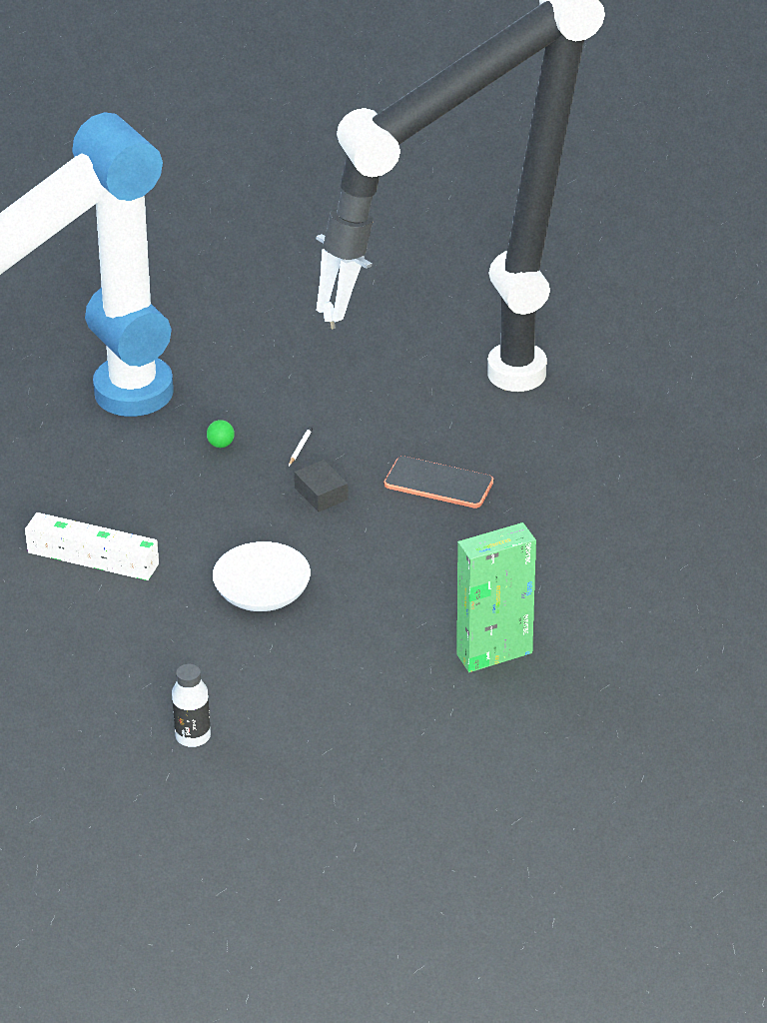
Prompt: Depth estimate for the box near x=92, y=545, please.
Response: approximately 374 cm

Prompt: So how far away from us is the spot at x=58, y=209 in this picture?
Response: approximately 380 cm

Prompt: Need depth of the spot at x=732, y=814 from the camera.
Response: approximately 340 cm

